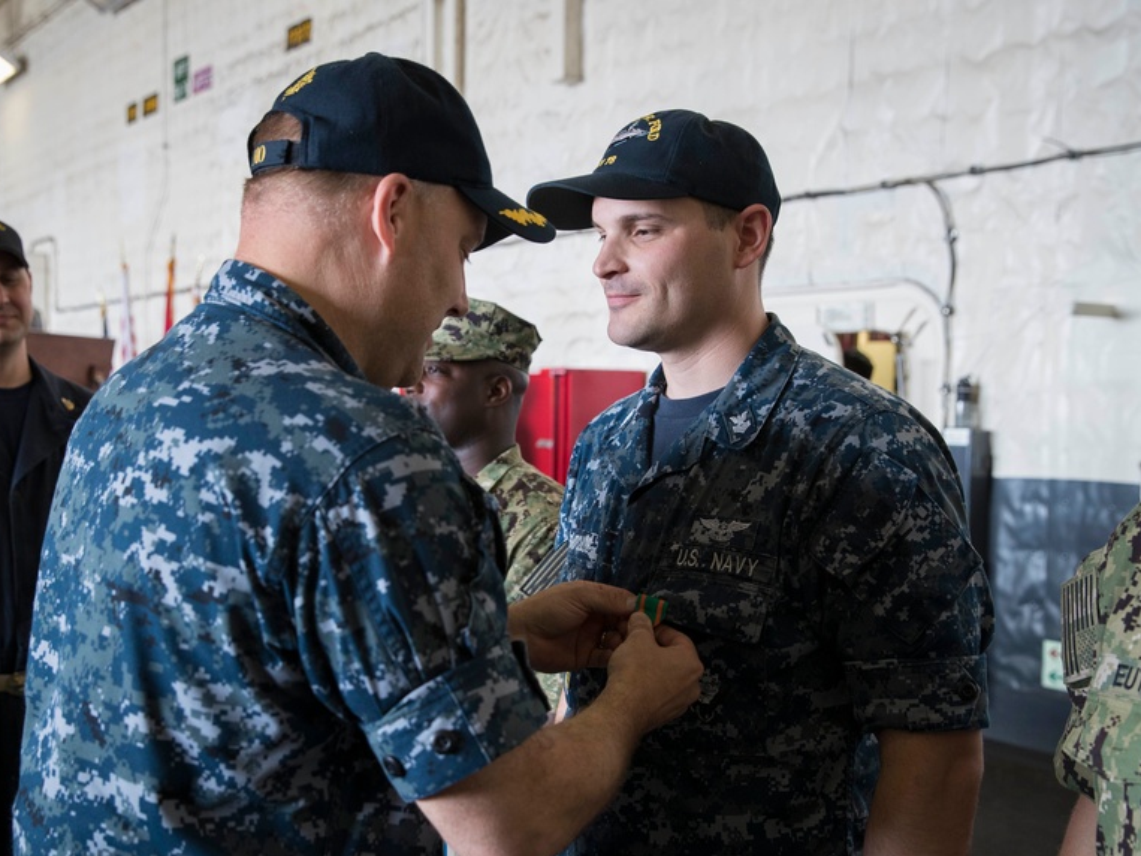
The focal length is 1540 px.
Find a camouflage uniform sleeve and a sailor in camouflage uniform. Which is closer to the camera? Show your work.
Camouflage uniform sleeve: at (414, 620), depth ≈ 133.5 cm
Sailor in camouflage uniform: at (489, 421), depth ≈ 241.7 cm
Depths: 133.5 < 241.7
Closer: camouflage uniform sleeve
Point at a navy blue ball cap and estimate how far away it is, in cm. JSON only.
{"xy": [395, 136], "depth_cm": 145.4}
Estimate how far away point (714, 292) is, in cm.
177.1
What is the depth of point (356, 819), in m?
1.424
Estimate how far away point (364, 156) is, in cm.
145.1
